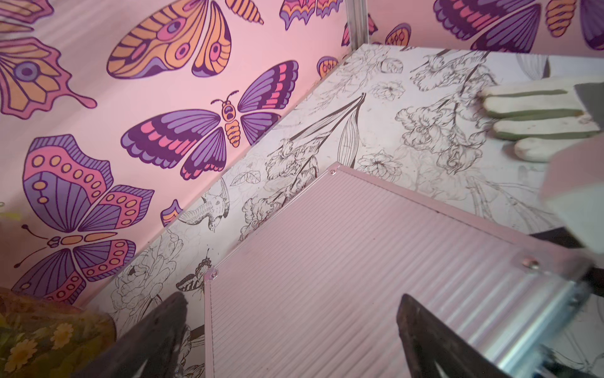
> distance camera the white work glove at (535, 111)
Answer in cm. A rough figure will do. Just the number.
27
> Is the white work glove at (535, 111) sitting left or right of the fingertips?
right
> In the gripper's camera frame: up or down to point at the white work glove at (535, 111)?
up
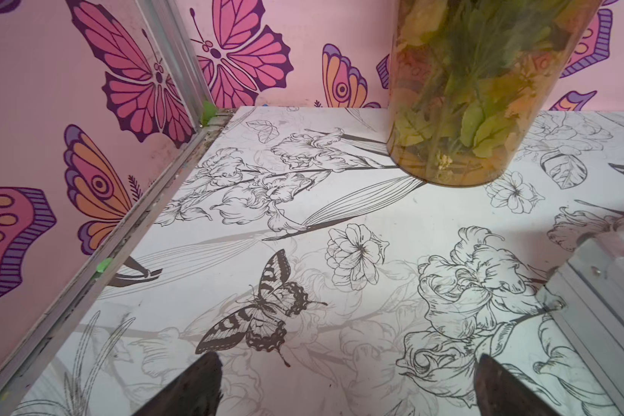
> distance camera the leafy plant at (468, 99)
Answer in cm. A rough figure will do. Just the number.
22
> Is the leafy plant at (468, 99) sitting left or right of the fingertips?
right
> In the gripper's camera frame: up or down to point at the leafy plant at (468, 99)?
up
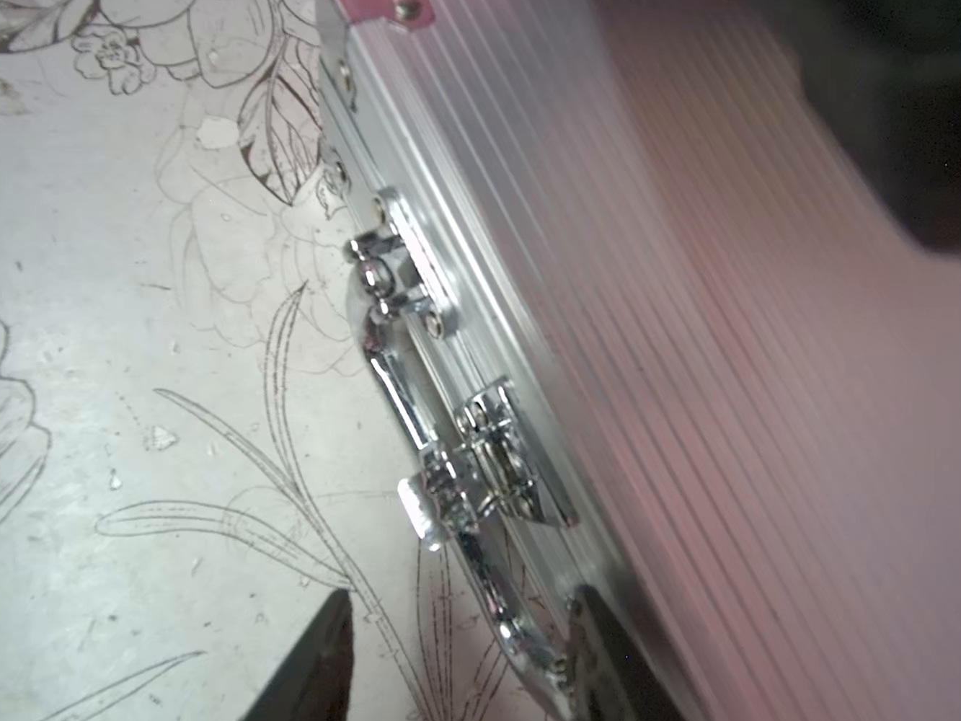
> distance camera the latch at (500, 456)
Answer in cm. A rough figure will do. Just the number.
10
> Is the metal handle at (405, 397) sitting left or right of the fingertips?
left
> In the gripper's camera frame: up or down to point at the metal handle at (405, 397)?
up
